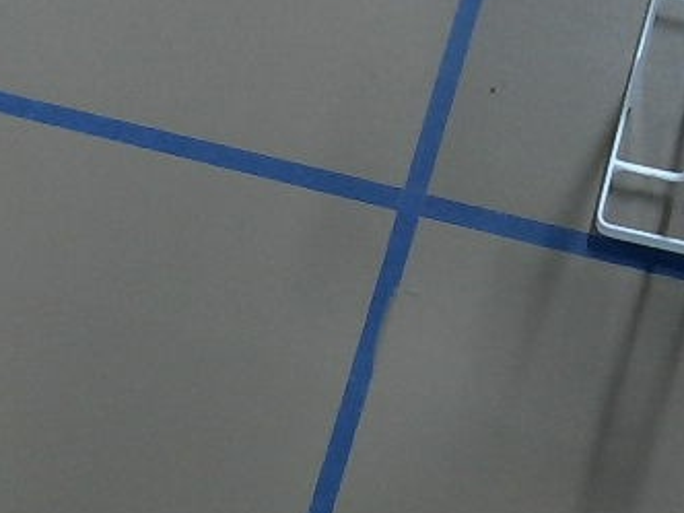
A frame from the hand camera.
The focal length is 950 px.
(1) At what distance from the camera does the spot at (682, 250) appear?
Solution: Around 0.377 metres.
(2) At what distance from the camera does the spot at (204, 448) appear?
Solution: Around 0.406 metres.
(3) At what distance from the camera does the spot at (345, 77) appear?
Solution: Around 0.426 metres.
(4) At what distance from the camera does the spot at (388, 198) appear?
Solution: Around 0.411 metres.
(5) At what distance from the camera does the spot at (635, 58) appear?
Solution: Around 0.397 metres.
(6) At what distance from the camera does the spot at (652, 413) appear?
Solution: Around 0.370 metres.
